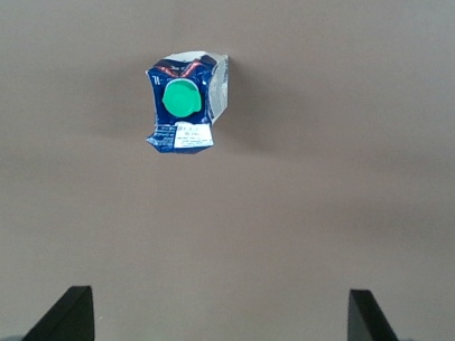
Input: Quick one: is the green cap @ (182, 96) under 7 centimetres wide?
Output: Yes
Input: Let me know the depth of the green cap @ (182, 96). Use cm. No need to be exact.
Output: ~38 centimetres
